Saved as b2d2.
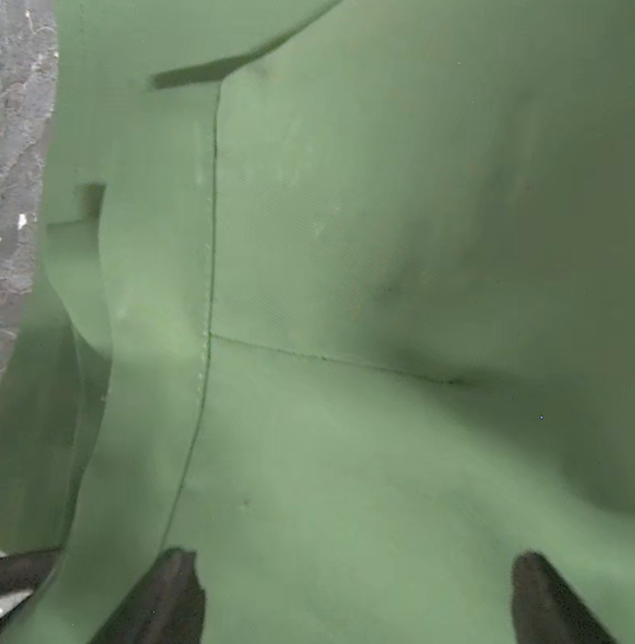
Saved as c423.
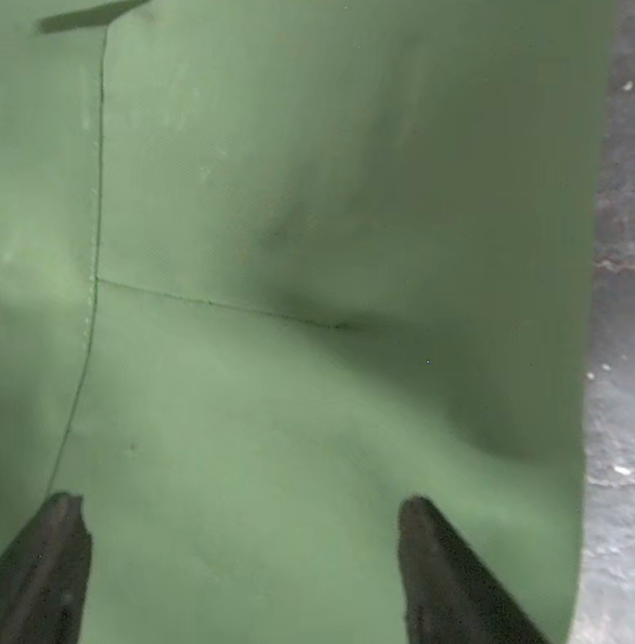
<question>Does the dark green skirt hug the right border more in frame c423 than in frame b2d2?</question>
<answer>no</answer>
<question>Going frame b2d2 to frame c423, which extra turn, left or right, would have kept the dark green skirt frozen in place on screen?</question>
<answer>left</answer>
